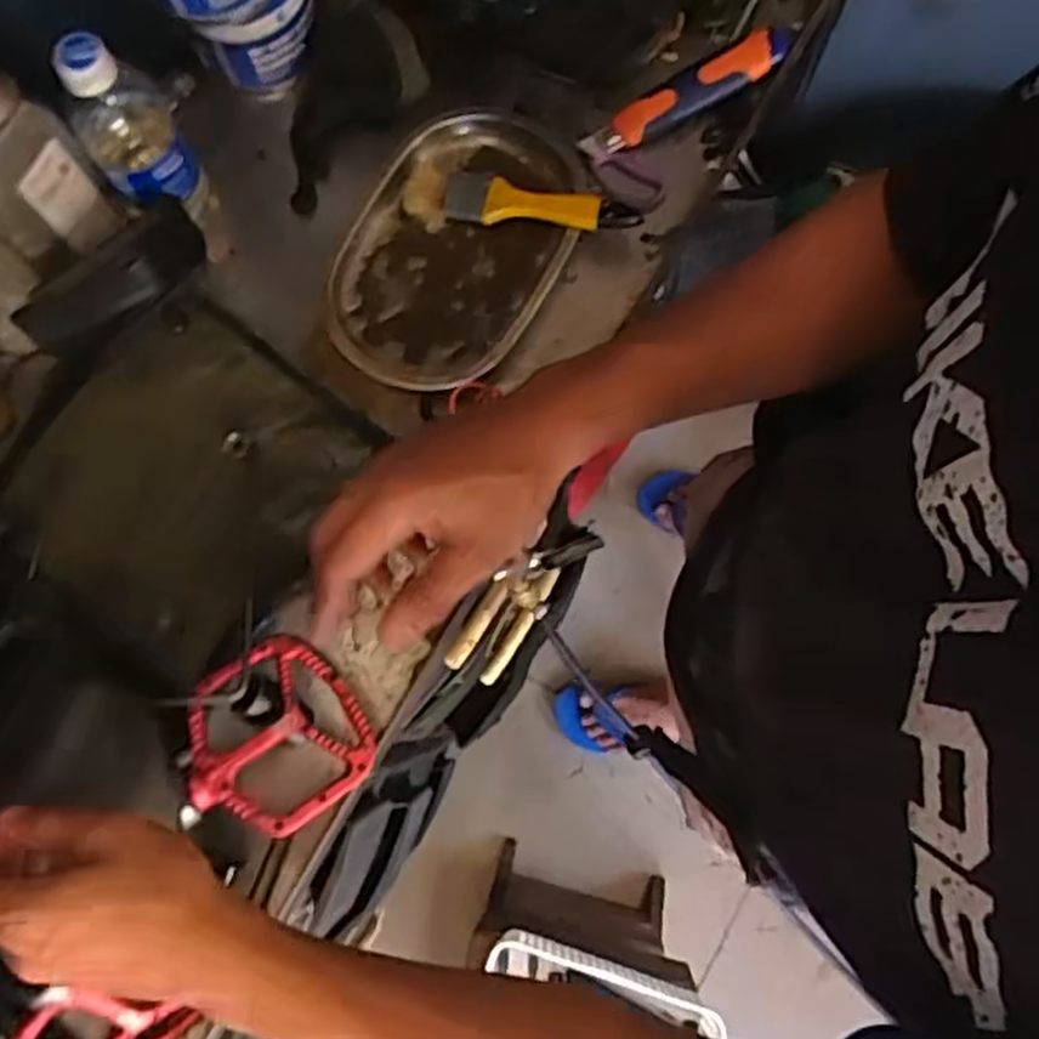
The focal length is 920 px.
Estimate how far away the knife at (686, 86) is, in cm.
68.7
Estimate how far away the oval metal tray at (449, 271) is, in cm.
67.6
